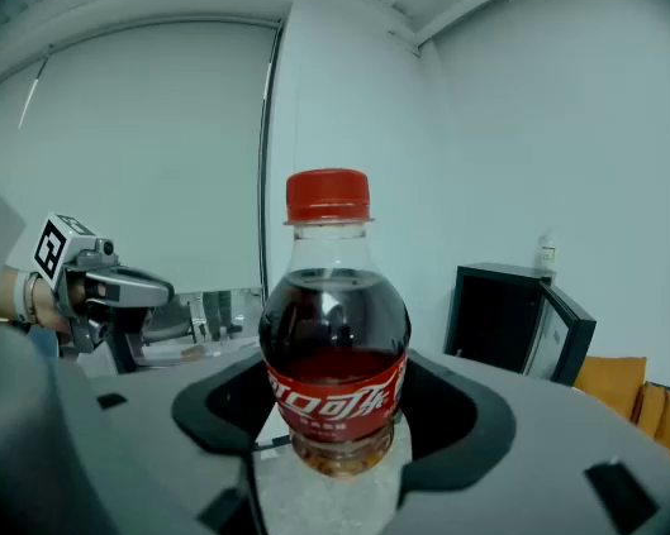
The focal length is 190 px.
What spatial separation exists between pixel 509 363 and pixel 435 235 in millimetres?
823

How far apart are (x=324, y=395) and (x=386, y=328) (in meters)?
0.031

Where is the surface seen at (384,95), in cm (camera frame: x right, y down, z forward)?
(28.2, -101.6, 86.8)

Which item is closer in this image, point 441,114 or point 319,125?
point 319,125

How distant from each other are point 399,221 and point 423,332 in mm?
749

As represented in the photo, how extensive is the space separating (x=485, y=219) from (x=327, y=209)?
124.3 centimetres

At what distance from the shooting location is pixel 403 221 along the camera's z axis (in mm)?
1003

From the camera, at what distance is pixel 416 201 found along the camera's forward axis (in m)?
1.030

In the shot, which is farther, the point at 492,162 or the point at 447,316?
the point at 447,316

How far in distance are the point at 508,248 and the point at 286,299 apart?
120.9cm

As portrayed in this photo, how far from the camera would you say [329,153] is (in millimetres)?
795

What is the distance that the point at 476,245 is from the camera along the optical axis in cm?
97.3

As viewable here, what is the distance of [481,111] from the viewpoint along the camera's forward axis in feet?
2.515

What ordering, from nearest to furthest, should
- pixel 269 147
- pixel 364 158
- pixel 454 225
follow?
1. pixel 269 147
2. pixel 364 158
3. pixel 454 225

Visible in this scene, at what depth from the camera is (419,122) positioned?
0.993 meters

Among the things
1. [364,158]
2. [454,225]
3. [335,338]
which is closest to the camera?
[335,338]

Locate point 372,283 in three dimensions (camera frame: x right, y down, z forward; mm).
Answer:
(14, 6, 68)

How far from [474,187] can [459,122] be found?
476 mm

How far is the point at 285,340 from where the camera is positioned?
0.063 m

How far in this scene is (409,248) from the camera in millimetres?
1042

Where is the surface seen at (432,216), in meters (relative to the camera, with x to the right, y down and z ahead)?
(0.614, -0.318, 1.097)

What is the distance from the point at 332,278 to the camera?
0.207ft
